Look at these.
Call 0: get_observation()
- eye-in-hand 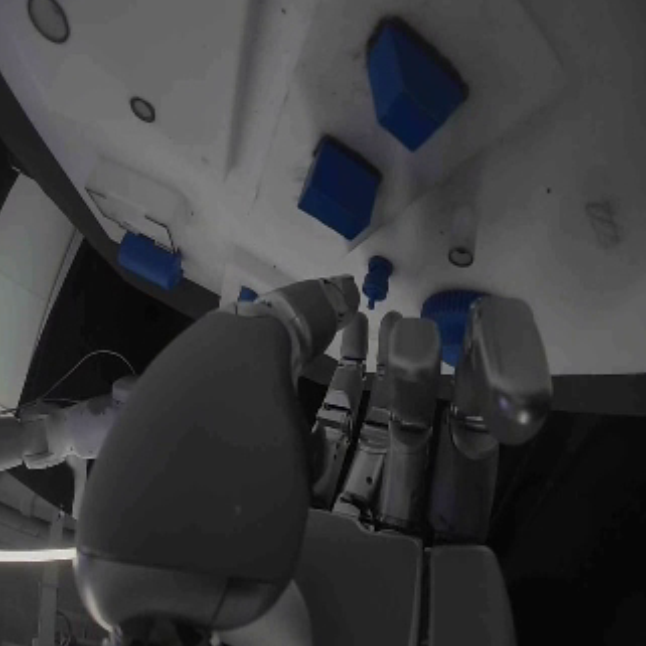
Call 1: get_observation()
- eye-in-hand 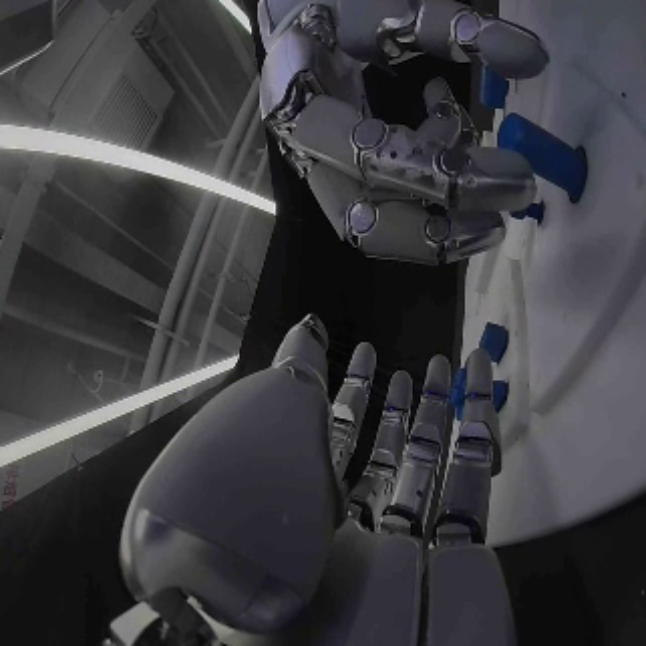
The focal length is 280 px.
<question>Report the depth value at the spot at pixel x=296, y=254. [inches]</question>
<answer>Roughly 67.6 inches.</answer>
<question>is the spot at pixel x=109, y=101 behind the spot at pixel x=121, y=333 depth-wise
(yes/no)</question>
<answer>no</answer>
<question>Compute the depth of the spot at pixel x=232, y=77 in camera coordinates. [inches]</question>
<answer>The depth is 99.1 inches.</answer>
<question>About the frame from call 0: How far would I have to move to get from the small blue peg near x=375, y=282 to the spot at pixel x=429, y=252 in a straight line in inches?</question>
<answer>Around 1.1 inches.</answer>
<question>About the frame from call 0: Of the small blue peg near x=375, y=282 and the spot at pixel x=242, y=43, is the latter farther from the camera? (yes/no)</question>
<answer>no</answer>
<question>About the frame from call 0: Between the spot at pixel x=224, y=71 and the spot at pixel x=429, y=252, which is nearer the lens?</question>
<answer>the spot at pixel x=224, y=71</answer>
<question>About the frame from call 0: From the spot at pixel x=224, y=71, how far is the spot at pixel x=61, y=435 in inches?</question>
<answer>About 21.5 inches.</answer>
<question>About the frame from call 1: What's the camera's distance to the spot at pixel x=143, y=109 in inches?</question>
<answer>That's 69.3 inches.</answer>
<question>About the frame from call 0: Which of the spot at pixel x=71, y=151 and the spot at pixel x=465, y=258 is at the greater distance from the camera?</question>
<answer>The spot at pixel x=71, y=151 is further.</answer>
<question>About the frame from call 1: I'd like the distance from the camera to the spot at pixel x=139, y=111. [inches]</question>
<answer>Close to 68.2 inches.</answer>
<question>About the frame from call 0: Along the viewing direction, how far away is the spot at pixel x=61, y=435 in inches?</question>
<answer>Estimated at 12.8 inches.</answer>
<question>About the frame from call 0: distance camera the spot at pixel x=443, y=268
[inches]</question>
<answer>Approximately 4.6 inches.</answer>
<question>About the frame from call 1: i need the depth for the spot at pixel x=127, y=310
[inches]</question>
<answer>79.5 inches from the camera.</answer>
